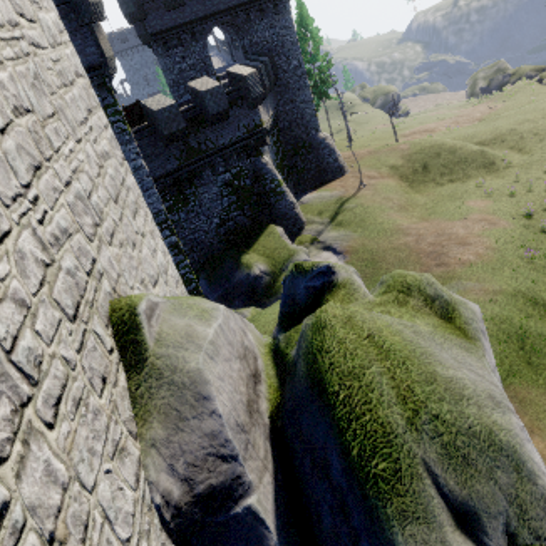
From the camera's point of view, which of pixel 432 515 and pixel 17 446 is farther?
pixel 432 515

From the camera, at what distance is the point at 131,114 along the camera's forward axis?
31.1 metres

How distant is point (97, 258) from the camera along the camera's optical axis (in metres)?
6.18

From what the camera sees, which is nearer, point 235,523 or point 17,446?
point 17,446

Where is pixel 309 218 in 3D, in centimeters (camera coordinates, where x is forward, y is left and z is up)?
(3744, -257, 344)

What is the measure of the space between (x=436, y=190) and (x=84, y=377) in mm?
38057

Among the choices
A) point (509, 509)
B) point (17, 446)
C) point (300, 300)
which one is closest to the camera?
point (17, 446)

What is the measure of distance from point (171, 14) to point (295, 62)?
8.93 m

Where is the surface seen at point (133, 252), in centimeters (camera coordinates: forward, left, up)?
(790, 195, 23)

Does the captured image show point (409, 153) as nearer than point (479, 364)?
No

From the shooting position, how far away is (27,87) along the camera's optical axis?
6.18m

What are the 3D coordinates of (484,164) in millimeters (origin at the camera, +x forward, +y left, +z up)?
(40927, -15983, 7831)

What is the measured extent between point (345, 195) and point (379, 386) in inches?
1352

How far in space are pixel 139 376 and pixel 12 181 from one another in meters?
2.07

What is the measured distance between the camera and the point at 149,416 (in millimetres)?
5304

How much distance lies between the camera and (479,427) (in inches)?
222

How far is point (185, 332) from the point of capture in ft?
20.0

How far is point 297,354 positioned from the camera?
21.8 feet

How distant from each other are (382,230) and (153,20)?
2118 cm

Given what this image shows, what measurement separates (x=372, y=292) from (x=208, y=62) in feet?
116

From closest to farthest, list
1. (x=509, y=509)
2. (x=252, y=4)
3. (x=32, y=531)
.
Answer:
(x=32, y=531), (x=509, y=509), (x=252, y=4)

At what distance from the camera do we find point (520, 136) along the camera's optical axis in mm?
45727

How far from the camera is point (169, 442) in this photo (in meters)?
5.28
